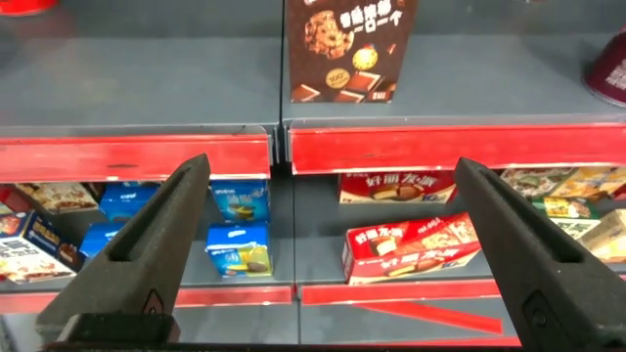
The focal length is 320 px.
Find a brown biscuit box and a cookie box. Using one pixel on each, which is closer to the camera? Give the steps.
Brown biscuit box: at (348, 34), depth ~ 23.0 cm
Cookie box: at (42, 257), depth ~ 52.8 cm
Depths: 23.0 < 52.8
Closer to the camera: brown biscuit box
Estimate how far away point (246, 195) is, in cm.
58.4
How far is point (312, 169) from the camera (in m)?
0.281
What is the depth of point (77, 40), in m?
0.344
